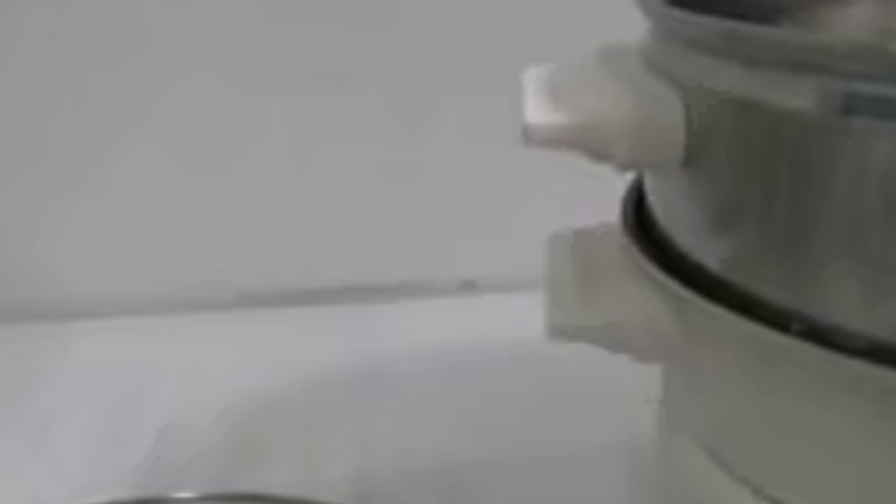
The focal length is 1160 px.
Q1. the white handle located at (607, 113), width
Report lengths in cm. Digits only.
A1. 4.6

